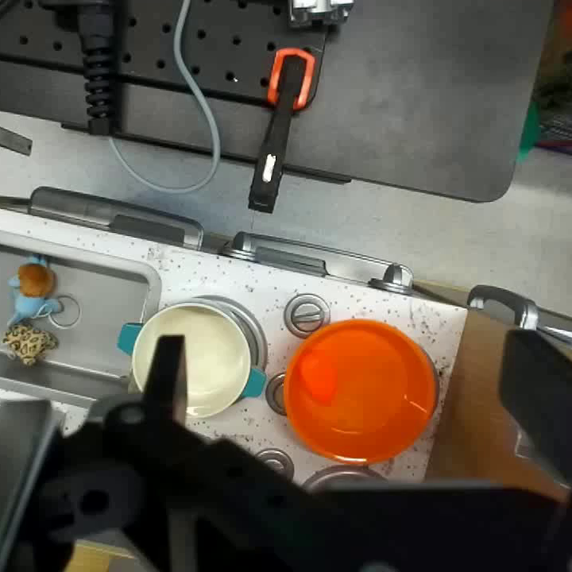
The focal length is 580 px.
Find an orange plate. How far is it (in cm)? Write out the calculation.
Pixel: (376, 406)
Edges: (283, 391), (436, 391)
Span in pixels = 436 - 283 = 153 px
Actual span ~ 16.8 cm
Depth = focal length * actual span / span in pixels = 580 * 16.8 / 153 = 63.7 cm
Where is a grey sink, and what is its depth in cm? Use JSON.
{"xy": [102, 299], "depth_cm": 74.4}
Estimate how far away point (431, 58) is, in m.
0.422
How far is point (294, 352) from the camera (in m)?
0.695
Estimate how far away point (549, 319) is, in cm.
62.7
